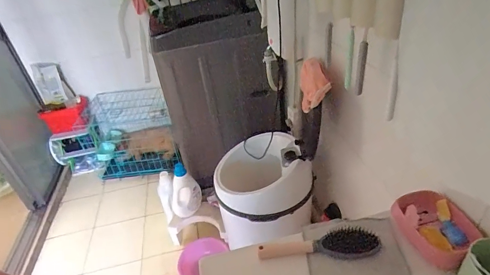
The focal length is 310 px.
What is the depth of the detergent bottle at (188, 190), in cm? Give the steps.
Edges: (182, 163), (178, 217)
Real size ≈ 27.9 cm
Size in the image = √((182 − 178)² + (217 − 163)²) = 54 px
Depth = focal length × real size ÷ size in the image = 310 × 27.9 ÷ 54 = 160.2 cm
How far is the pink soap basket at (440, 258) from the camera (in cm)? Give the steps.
Edges: (396, 199), (461, 263)
Real size ≈ 17.1 cm
Size in the image = √((461 − 396)² + (263 − 199)²) = 91 px
Depth = focal length × real size ÷ size in the image = 310 × 17.1 ÷ 91 = 58.3 cm
